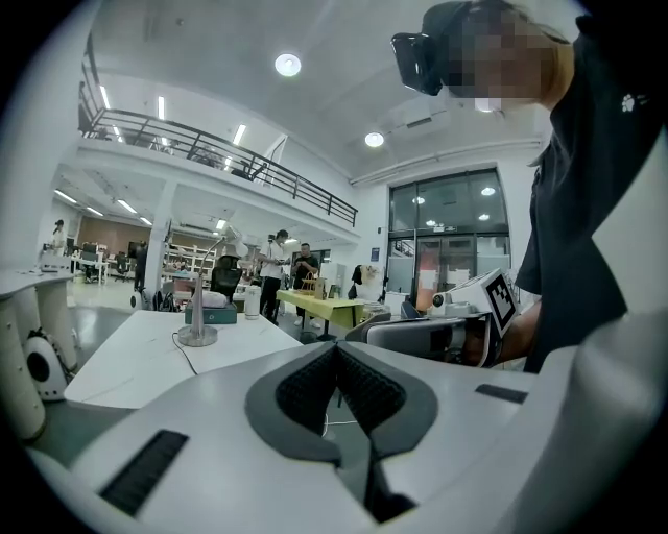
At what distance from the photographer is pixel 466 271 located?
11.187 feet

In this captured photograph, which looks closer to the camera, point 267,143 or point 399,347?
point 399,347

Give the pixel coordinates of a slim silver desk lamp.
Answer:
(197, 314)

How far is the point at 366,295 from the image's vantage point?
4.879 meters

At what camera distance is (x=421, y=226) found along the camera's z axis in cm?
436.0

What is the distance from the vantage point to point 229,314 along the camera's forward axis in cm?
66.8

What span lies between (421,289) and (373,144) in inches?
171.87

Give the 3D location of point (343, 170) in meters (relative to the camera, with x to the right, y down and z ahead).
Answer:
(0.357, -3.428, 5.081)

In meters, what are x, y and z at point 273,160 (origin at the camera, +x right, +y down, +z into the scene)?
(-1.779, -3.192, 4.013)

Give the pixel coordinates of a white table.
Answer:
[136, 365]

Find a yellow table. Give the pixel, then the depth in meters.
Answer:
[324,306], 1.658 meters

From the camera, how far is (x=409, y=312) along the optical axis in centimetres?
173.3

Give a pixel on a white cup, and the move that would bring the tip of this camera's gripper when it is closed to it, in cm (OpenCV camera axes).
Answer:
(251,300), offset (-45.7, 13.1, 68.1)

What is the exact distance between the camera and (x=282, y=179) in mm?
3730

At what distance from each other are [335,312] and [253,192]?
9.499 feet

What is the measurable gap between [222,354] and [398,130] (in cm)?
544.3

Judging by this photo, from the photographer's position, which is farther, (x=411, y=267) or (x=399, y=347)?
(x=411, y=267)

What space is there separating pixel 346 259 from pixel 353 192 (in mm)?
2593

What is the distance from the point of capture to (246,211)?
11.157 feet

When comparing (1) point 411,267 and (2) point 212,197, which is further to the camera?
(1) point 411,267

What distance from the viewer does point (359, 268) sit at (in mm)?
5052
